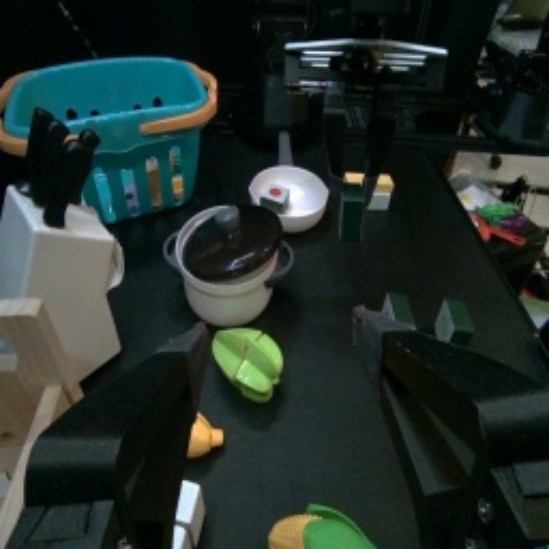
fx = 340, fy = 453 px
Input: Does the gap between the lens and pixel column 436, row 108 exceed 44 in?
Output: No
